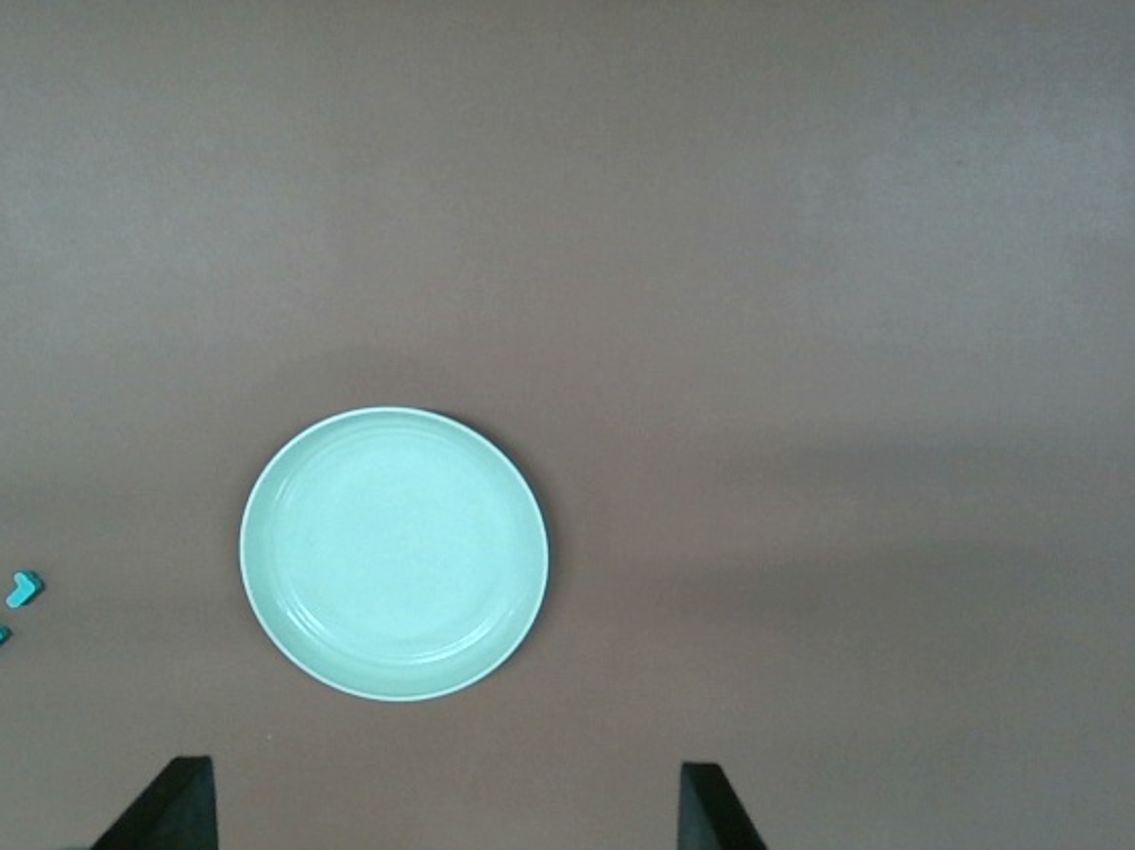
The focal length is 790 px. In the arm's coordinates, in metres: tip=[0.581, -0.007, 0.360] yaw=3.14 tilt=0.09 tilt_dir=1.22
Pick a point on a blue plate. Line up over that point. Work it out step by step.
Blue plate: at (394, 535)
Spot straight below the gripper: (501, 476)
Error right in the picture ~ -0.072 m
Error up in the picture ~ -0.042 m
Picture right, in the arm's axes = (cos(yaw), sin(yaw)) = (cos(3.14), sin(3.14)) = (-1.000, 0.002)
Picture up, in the arm's axes = (-sin(yaw), cos(yaw)) = (-0.002, -1.000)
Move = error right * picture right + error up * picture up = -0.072 * (-1.000, 0.002) + (-0.042) * (-0.002, -1.000) = (0.072, 0.042) m
Target = tip + move = (0.581, -0.007) + (0.072, 0.042) = (0.653, 0.035) m
Length of the move = sqrt(0.072**2 + 0.042**2) = 0.083 m
Lined up already (within 0.02 m)? 0.083 >= 0.02, so no
